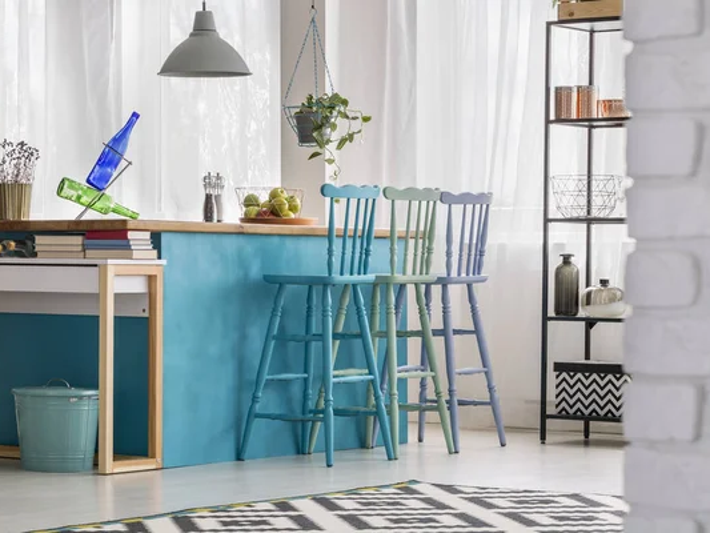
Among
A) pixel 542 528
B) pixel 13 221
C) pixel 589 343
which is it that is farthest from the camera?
pixel 589 343

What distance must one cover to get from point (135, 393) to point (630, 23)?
15.7 ft

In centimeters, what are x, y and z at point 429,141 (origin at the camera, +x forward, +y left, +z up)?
(914, -35, 59)

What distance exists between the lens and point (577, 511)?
213 inches

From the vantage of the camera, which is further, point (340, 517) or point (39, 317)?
point (39, 317)

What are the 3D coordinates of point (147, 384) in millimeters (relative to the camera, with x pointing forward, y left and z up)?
(6556, 708, -402)

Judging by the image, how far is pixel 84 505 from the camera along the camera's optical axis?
5.44 metres

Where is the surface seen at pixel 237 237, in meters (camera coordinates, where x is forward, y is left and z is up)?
(6.91, 0.42, 0.10)

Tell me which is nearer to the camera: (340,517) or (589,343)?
(340,517)

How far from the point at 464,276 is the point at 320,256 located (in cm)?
58

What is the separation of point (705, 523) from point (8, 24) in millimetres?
7114

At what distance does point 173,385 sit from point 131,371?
0.17 meters

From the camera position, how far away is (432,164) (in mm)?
9114

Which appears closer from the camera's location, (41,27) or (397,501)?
(397,501)

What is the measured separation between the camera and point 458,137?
900 cm

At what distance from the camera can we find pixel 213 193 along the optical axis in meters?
8.13

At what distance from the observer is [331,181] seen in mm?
9363

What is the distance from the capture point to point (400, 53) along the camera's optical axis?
30.4 ft

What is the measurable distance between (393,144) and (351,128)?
0.33 m

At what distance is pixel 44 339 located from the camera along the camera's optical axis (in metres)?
7.00

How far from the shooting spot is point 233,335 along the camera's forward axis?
689 cm

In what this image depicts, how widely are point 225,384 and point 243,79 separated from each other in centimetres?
312

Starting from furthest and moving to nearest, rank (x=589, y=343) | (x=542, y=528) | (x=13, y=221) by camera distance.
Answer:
(x=589, y=343) > (x=13, y=221) > (x=542, y=528)
